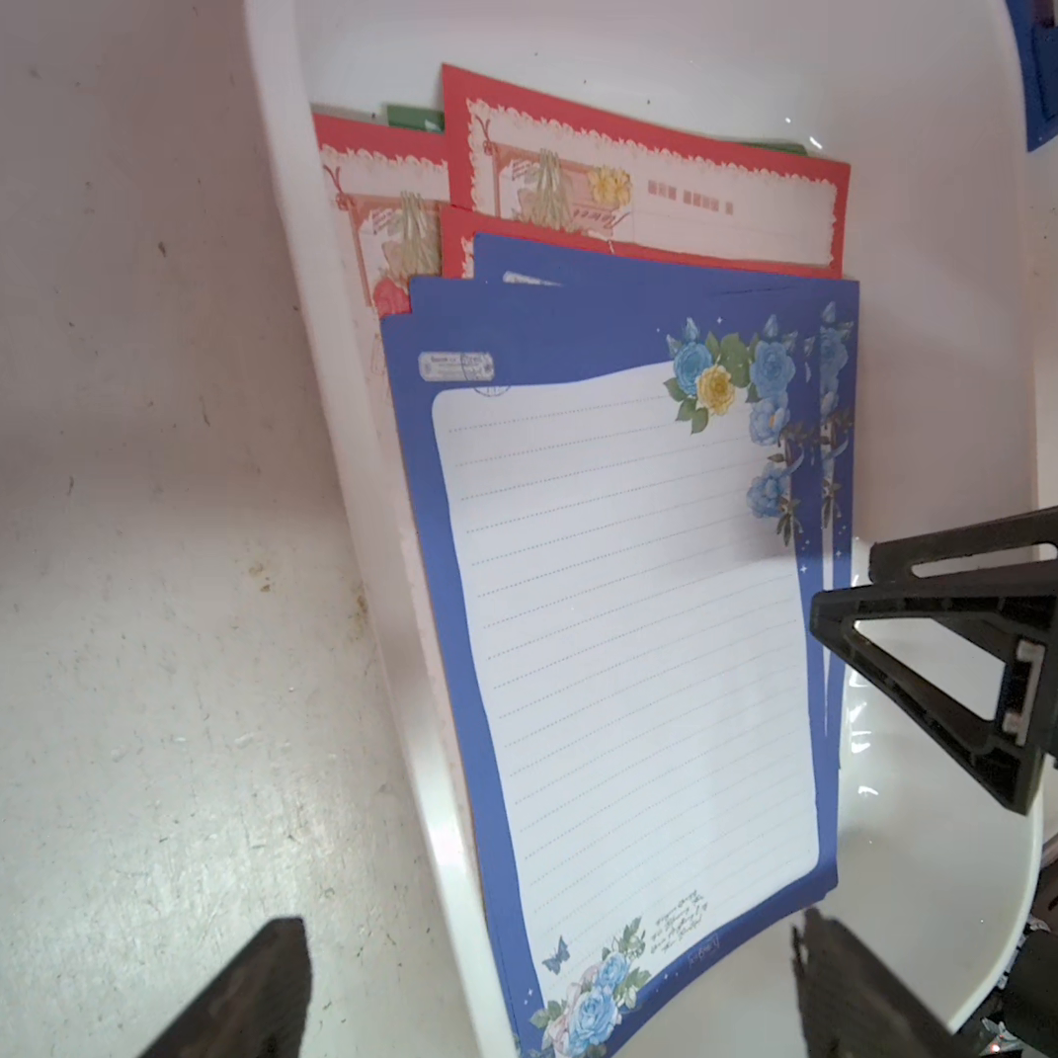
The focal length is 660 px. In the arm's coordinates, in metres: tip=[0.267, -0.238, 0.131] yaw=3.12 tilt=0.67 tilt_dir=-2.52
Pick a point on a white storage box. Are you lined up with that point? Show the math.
White storage box: at (889, 80)
Where the gripper would land if it went straight down: (337, 736)
Gap right in the image: about 0.189 m
Gap up in the image: about 0.205 m
Image right, in the arm's axes = (cos(yaw), sin(yaw)) = (cos(3.12), sin(3.12)) = (-1.000, 0.022)
Image up, in the arm's axes = (-sin(yaw), cos(yaw)) = (-0.022, -1.000)
Move = gap right * image right + gap up * image up = 0.189 * (-1.000, 0.022) + 0.205 * (-0.022, -1.000) = (-0.194, -0.201) m
Target = tip + move = (0.267, -0.238) + (-0.194, -0.201) = (0.073, -0.439) m
Distance to move = sqrt((-0.194)^2 + (-0.201)^2) = 0.279 m
Lined up (within 0.02 m)? 0.279 >= 0.02, so no
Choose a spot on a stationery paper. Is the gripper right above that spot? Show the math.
Stationery paper: at (559, 166)
Where the gripper would land if it went straight down: (337, 736)
Gap right in the image: about 0.072 m
Gap up in the image: about 0.164 m
Image right, in the arm's axes = (cos(yaw), sin(yaw)) = (cos(3.12), sin(3.12)) = (-1.000, 0.022)
Image up, in the arm's axes = (-sin(yaw), cos(yaw)) = (-0.022, -1.000)
Move = gap right * image right + gap up * image up = 0.072 * (-1.000, 0.022) + 0.164 * (-0.022, -1.000) = (-0.076, -0.162) m
Target = tip + move = (0.267, -0.238) + (-0.076, -0.162) = (0.191, -0.400) m
Distance to move = sqrt((-0.076)^2 + (-0.162)^2) = 0.179 m
Lined up (within 0.02 m)? 0.179 >= 0.02, so no
